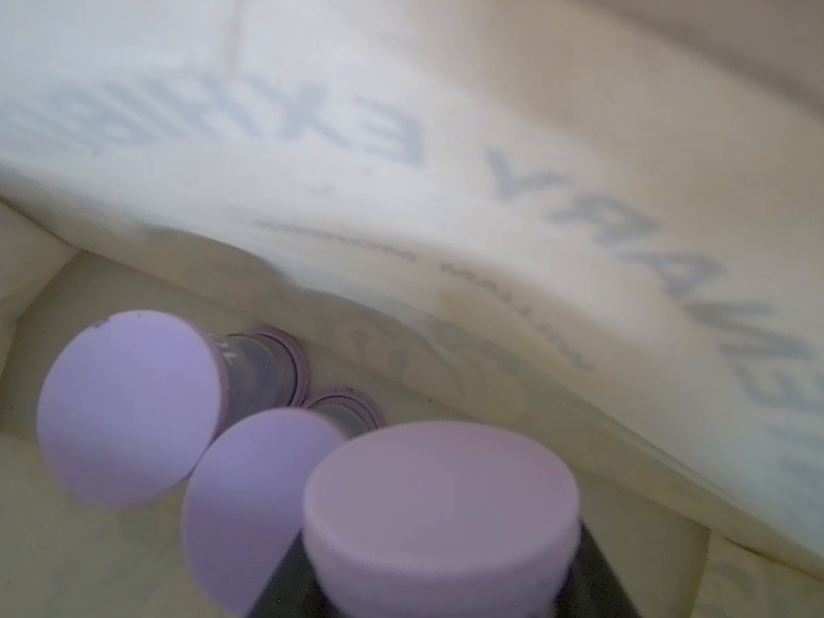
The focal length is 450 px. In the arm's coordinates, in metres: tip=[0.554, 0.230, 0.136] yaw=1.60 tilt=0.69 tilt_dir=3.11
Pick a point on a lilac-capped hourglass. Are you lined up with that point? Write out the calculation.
Lilac-capped hourglass: at (439, 495)
Where the gripper would land if it went straight down: (444, 510)
Error right in the image: about -0.003 m
Error up in the image: about 0.011 m
Image right, in the arm's axes = (cos(yaw), sin(yaw)) = (cos(1.60), sin(1.60)) = (-0.029, 1.000)
Image up, in the arm's axes = (-sin(yaw), cos(yaw)) = (-1.000, -0.029)
Move = error right * image right + error up * image up = -0.003 * (-0.029, 1.000) + 0.011 * (-1.000, -0.029) = (-0.011, -0.003) m
New position = tip + move = (0.554, 0.230) + (-0.011, -0.003) = (0.543, 0.227) m
Length of the move = sqrt((-0.011)^2 + (-0.003)^2) = 0.011 m
Lined up (within 0.02 m)? 0.011 < 0.02, so yes
